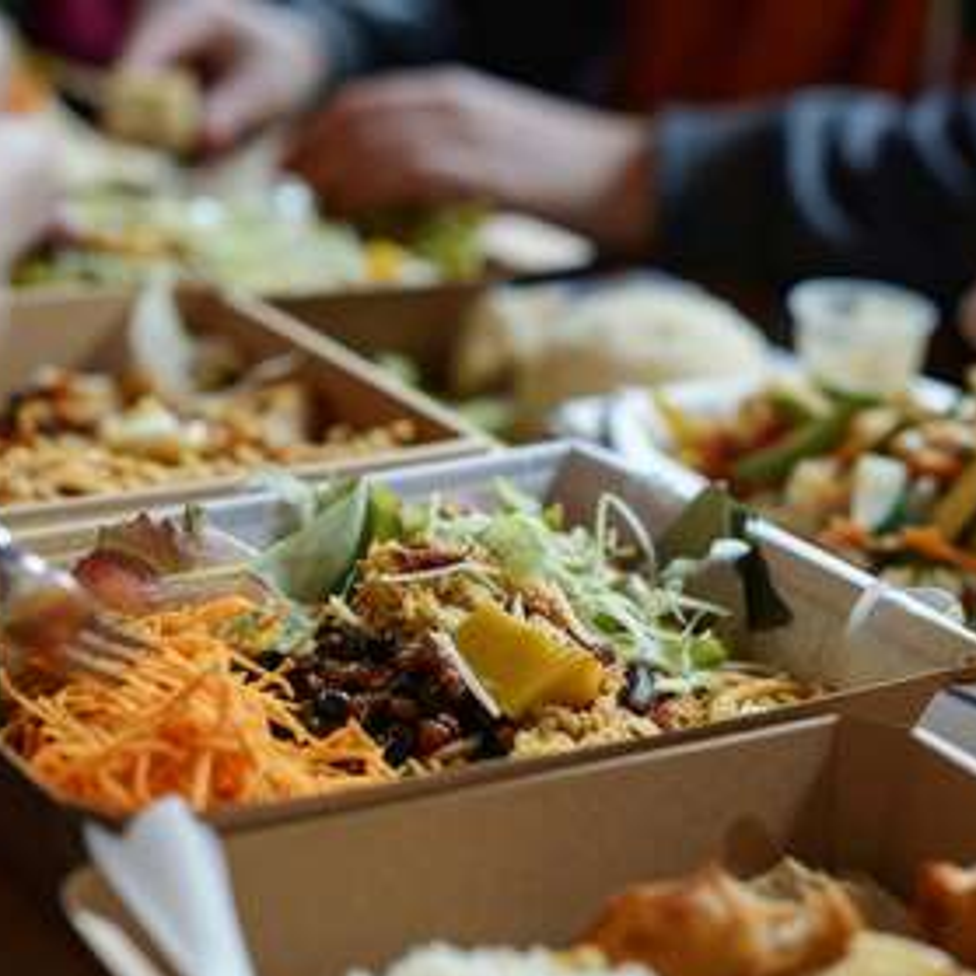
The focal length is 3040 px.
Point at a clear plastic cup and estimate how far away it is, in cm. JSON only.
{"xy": [862, 334], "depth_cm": 103.9}
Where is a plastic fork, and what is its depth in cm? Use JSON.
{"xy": [36, 585], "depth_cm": 68.7}
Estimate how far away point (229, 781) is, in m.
0.66
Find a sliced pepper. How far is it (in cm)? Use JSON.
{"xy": [526, 662], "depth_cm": 71.0}
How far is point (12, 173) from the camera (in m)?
0.56
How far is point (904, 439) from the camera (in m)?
0.92
